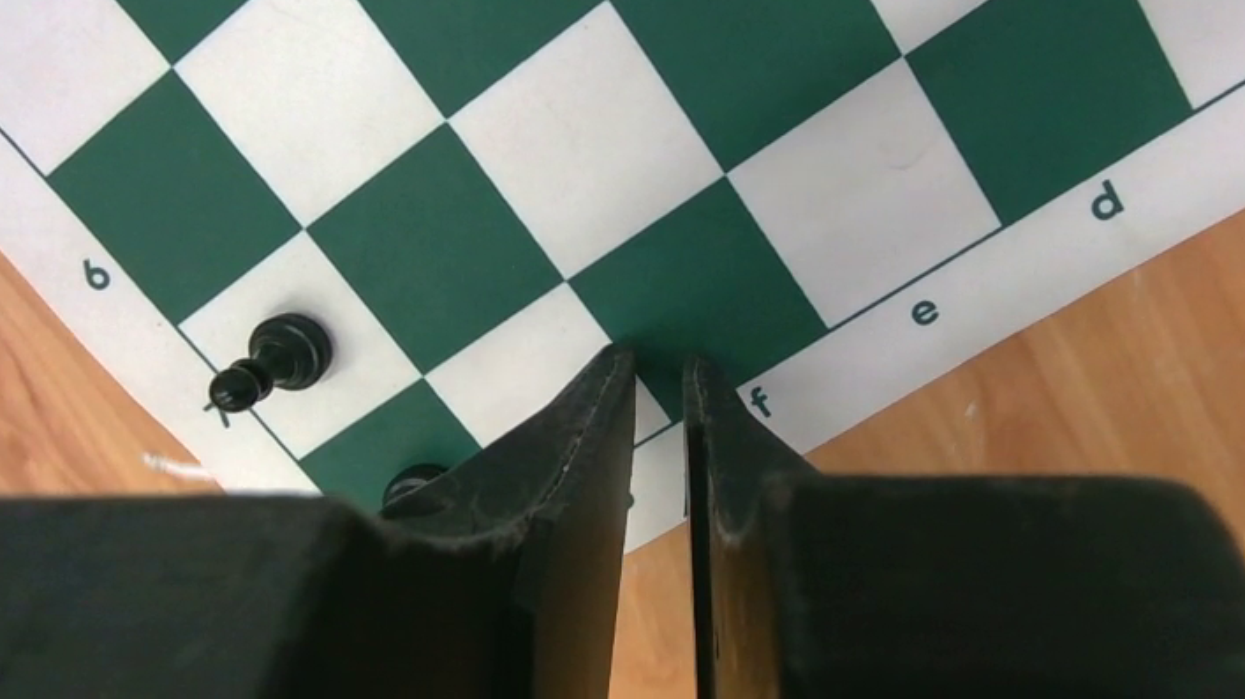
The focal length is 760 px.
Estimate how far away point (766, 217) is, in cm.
14.1
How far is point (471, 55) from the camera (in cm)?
13.5
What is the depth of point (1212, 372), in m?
0.145
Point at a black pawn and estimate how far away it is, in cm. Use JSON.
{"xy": [273, 361], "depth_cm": 14.8}
